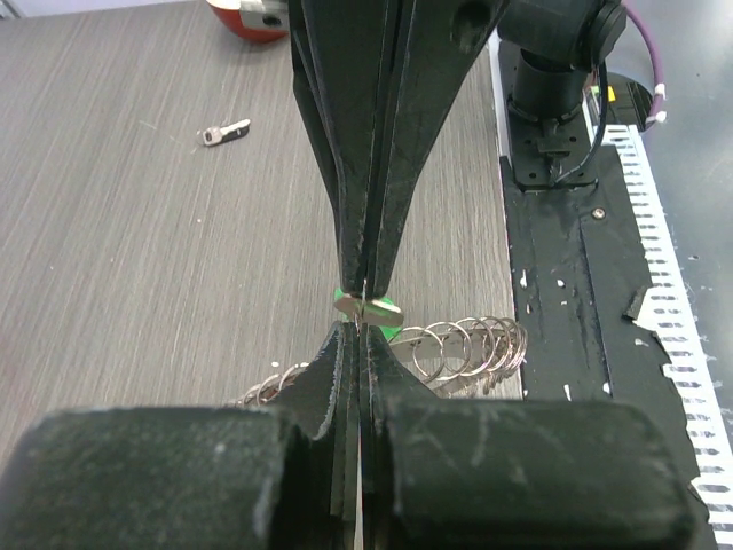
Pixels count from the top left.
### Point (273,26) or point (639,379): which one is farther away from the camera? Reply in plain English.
That would be point (639,379).

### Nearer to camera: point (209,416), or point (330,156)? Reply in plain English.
It's point (209,416).

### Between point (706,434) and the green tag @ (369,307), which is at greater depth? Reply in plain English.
Point (706,434) sits farther back.

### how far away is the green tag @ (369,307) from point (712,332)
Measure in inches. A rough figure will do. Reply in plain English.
Around 12 in.

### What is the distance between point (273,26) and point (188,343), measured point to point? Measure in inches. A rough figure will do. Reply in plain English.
Estimated: 12 in.

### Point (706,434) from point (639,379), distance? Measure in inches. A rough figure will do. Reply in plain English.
Estimated: 2 in.

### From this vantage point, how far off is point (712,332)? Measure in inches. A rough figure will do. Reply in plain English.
That's 13 in.

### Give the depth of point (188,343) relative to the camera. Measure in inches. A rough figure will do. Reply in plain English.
Maybe 15 in.

